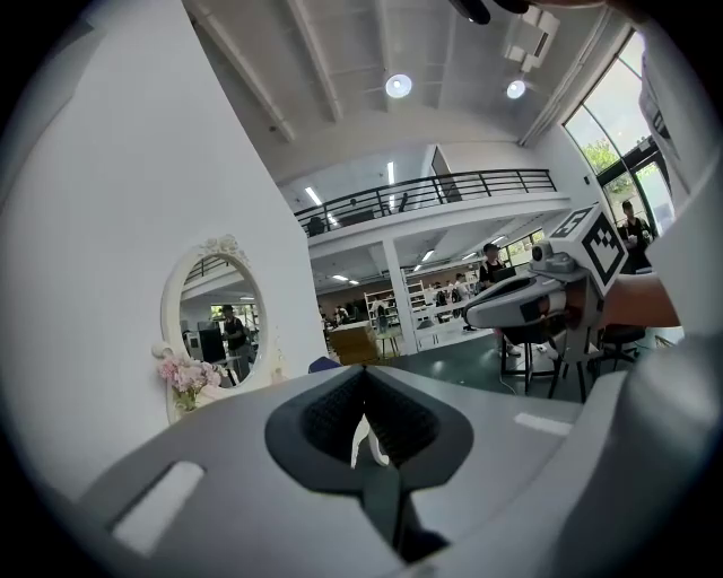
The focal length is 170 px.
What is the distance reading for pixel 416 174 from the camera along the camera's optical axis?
14.213 ft

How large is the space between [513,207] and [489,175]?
35.76 inches

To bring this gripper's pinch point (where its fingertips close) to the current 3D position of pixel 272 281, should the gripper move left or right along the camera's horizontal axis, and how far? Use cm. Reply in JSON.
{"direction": "left", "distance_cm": 54.9}

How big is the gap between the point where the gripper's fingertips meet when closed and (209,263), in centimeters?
81.4

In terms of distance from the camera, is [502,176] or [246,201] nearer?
[246,201]

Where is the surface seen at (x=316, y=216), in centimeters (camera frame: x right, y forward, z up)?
(-102.1, 351.7, 152.4)

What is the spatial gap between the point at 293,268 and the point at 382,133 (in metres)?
4.195

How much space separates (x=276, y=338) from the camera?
863mm

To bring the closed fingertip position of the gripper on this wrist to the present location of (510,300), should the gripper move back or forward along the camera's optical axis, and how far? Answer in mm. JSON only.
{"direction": "forward", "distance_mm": 22}

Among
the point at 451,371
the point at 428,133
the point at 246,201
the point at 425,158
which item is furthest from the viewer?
the point at 425,158

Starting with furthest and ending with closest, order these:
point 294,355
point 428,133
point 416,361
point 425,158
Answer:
1. point 425,158
2. point 428,133
3. point 416,361
4. point 294,355

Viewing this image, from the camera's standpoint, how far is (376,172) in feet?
13.570

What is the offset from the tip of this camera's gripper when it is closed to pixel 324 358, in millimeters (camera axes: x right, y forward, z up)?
(-345, 1287, -577)

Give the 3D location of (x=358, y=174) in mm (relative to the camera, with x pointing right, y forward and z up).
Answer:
(-136, 4137, 3007)

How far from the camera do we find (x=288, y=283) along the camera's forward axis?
113.5 centimetres

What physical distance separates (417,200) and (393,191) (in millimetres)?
552

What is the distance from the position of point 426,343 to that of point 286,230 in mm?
3376

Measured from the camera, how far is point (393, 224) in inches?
124.22

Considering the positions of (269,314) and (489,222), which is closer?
(269,314)

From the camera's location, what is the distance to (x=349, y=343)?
3.324 m

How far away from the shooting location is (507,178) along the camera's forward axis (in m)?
2.922

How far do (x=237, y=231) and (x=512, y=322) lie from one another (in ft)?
3.264

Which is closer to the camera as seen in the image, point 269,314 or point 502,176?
point 269,314

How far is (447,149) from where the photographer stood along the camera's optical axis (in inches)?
131.00

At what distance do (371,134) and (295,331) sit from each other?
4.578 metres

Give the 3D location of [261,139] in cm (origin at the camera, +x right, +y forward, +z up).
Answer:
(-260.5, 318.0, 374.6)

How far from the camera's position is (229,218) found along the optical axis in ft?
2.166
